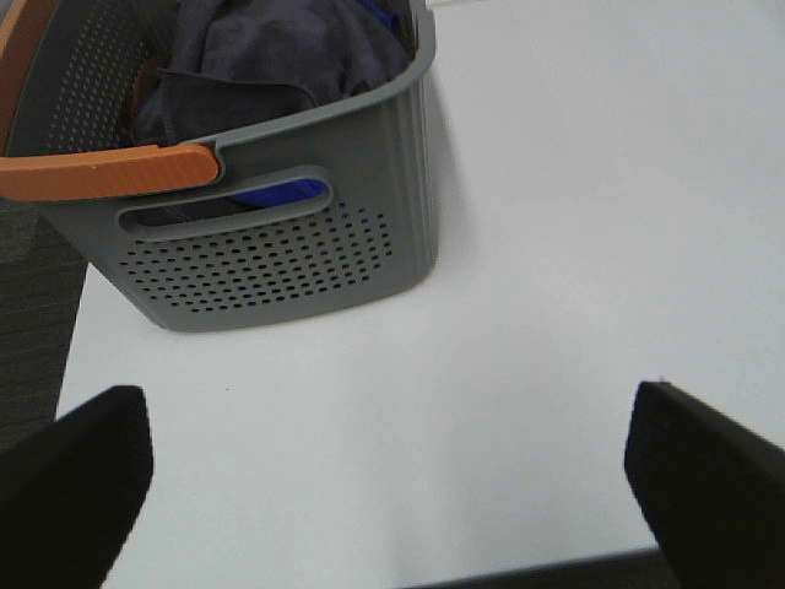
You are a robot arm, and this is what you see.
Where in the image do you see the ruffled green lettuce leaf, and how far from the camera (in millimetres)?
I don't see any ruffled green lettuce leaf in this image.
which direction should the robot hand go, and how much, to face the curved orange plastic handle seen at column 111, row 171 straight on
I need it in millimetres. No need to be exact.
For the TCP to aim directly at the curved orange plastic handle seen at column 111, row 171, the required in-plane correction is 132 millimeters to the left and 11 millimeters up.
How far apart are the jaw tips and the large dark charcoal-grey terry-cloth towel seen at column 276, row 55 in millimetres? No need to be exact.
Measured at the fingertips, my distance to the large dark charcoal-grey terry-cloth towel seen at column 276, row 55 is 431 millimeters.
